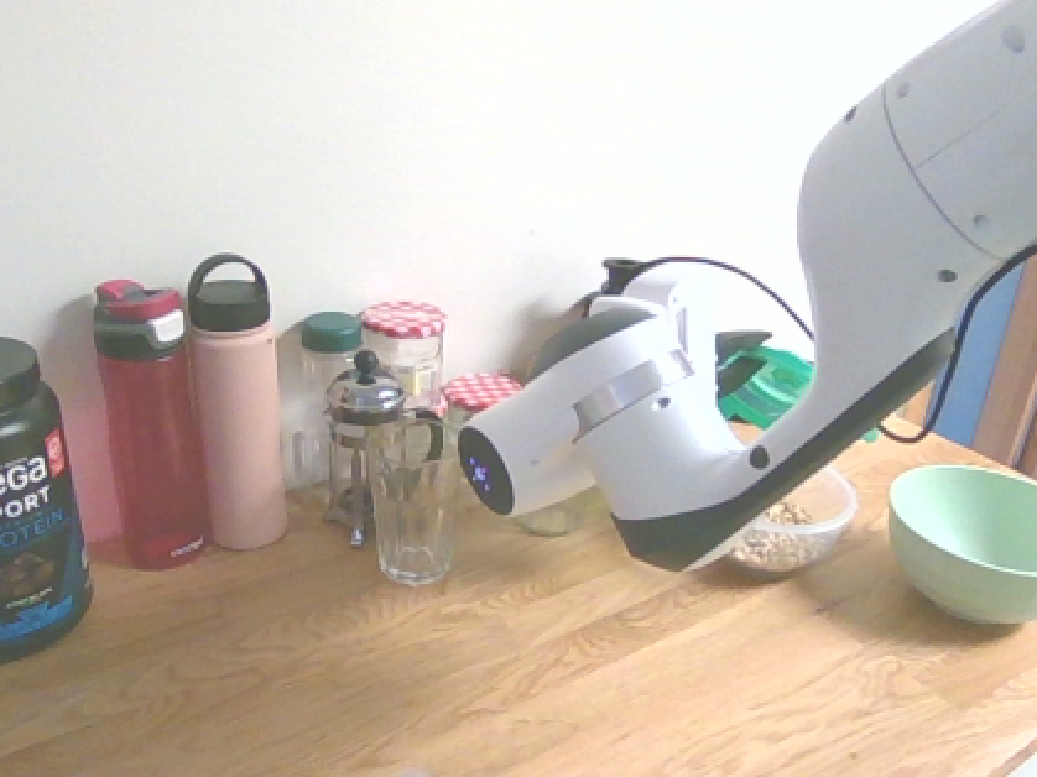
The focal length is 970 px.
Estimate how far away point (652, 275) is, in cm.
77.1
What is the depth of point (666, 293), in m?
0.75
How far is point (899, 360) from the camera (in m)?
0.50
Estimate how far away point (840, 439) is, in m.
0.54
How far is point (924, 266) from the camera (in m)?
0.46
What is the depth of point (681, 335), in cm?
78.7
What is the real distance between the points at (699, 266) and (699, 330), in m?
0.05
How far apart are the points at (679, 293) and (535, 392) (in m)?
0.17
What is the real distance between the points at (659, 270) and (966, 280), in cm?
33.1
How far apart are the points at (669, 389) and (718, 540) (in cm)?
10.1
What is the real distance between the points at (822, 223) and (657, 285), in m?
0.28
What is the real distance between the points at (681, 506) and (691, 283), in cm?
23.5
